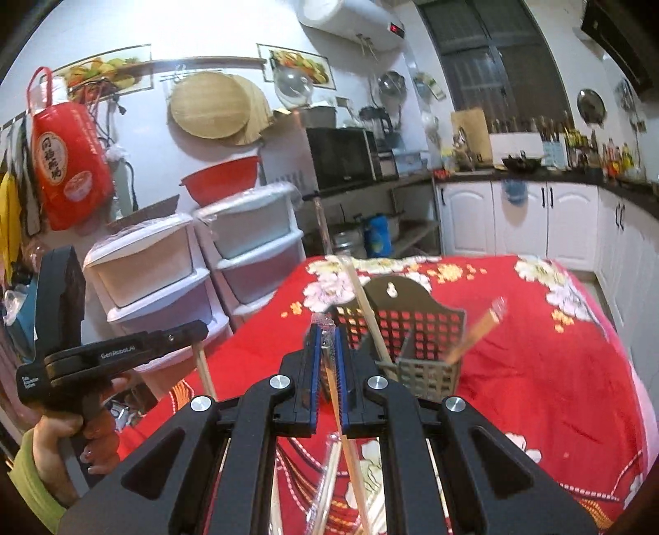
Q: Which would the camera see as farther away: pixel [345, 405] or pixel [234, 346]?
A: pixel [234, 346]
Q: Which would the camera see as farther away: pixel [313, 93] or pixel [412, 136]?
A: pixel [412, 136]
Q: Which would the camera see as farther away: pixel [364, 472] or pixel [488, 215]?
A: pixel [488, 215]
